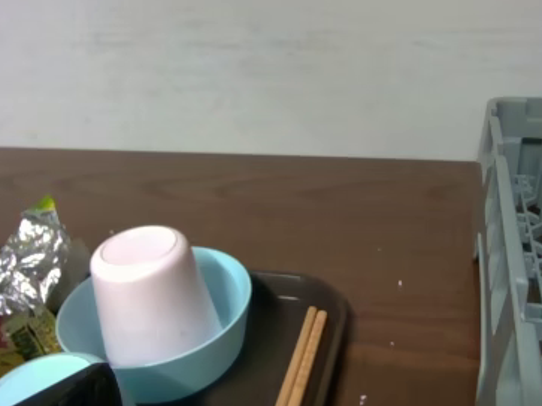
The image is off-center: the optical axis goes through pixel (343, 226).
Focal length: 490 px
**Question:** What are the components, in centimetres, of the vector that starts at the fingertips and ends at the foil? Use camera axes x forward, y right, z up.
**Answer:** (24.8, -24.1, -0.9)

